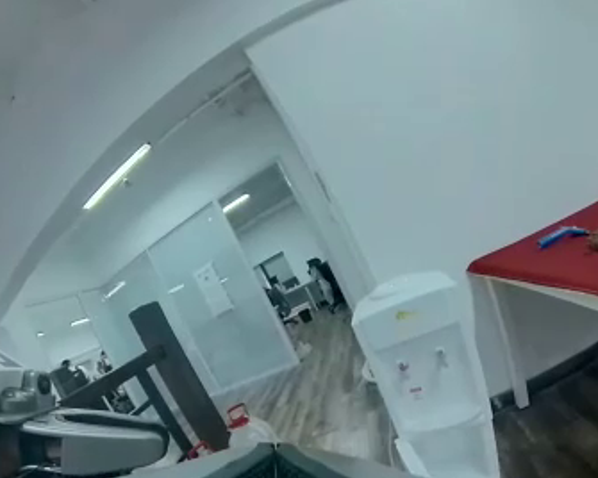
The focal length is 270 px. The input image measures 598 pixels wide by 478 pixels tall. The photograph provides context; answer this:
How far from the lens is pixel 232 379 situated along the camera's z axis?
3.292m

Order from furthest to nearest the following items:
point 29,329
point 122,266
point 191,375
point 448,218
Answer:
point 122,266, point 29,329, point 191,375, point 448,218

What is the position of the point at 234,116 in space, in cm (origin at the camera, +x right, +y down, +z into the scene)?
(-78.7, -159.5, 344.3)

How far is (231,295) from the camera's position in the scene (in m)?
3.368

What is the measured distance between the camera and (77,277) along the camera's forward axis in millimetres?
3539

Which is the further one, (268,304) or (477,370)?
(268,304)

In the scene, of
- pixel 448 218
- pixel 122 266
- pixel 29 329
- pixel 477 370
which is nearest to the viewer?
pixel 477 370

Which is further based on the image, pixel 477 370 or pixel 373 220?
pixel 373 220

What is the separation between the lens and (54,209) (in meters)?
1.440

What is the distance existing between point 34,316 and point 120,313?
1.313 metres

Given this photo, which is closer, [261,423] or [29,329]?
[261,423]

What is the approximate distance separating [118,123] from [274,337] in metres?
2.799

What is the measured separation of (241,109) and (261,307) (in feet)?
8.385

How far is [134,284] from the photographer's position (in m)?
3.610

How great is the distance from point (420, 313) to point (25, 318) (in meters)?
4.212

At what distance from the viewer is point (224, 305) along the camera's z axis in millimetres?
3374

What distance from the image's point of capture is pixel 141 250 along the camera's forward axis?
11.656 feet

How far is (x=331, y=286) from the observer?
5.114 metres

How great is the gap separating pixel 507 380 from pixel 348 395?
47.13 inches

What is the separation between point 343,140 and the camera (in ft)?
3.933

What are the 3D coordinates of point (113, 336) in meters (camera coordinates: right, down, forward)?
(-3.023, 1.429, 3.572)

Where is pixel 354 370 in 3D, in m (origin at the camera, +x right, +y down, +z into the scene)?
(0.534, 1.180, 2.257)

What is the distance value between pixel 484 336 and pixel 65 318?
196.30 inches
